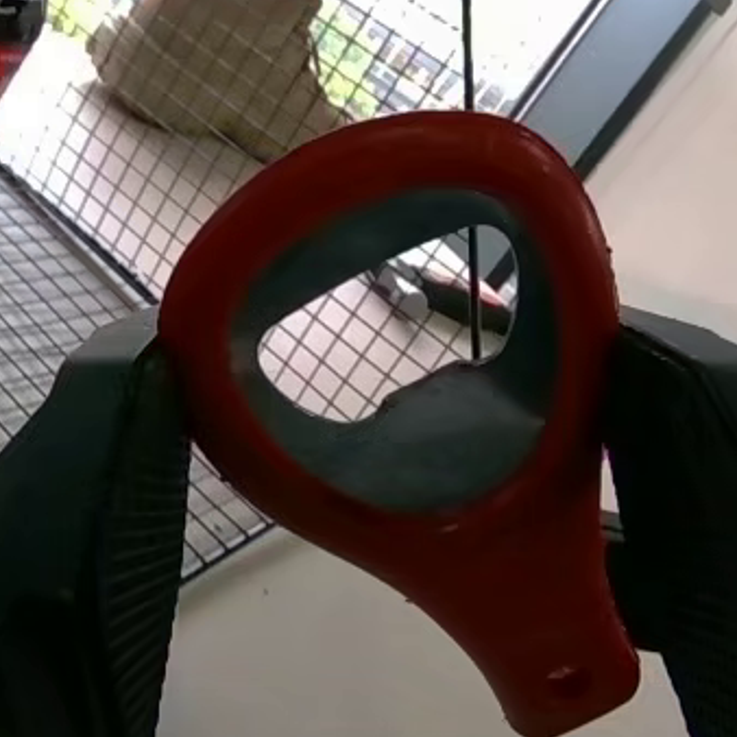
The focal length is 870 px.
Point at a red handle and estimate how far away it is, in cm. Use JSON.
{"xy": [504, 568], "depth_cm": 9.2}
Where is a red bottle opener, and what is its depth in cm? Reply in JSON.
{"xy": [461, 491], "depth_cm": 8.9}
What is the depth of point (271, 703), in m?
0.239
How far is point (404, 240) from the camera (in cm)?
8.5
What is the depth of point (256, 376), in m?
0.090
